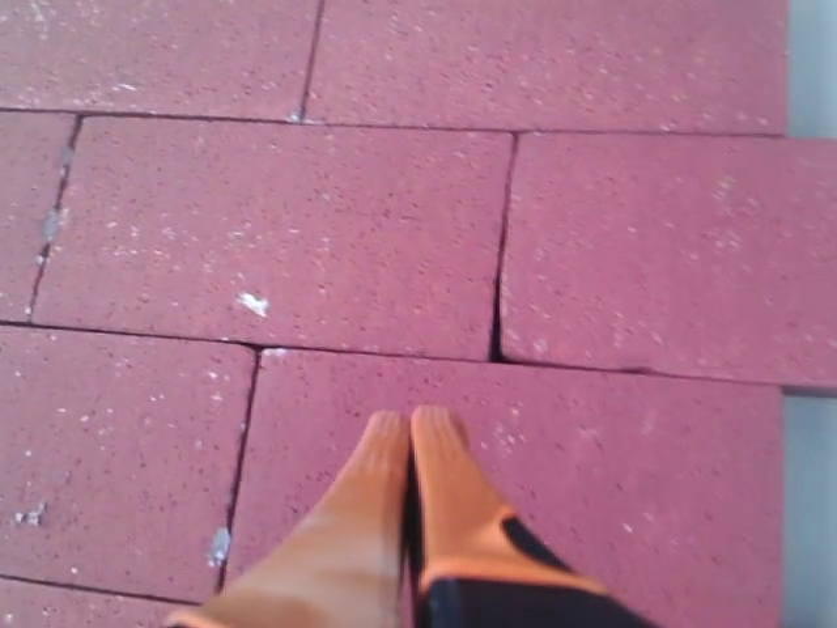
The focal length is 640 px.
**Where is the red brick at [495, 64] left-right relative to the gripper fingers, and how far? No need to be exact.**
My estimate is 4 centimeters to the right.

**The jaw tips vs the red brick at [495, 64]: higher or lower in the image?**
The jaw tips are lower in the image.

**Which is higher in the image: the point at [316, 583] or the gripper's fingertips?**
In the image, the gripper's fingertips appear higher than the point at [316, 583].

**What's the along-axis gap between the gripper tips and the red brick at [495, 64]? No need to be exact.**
25 centimeters.

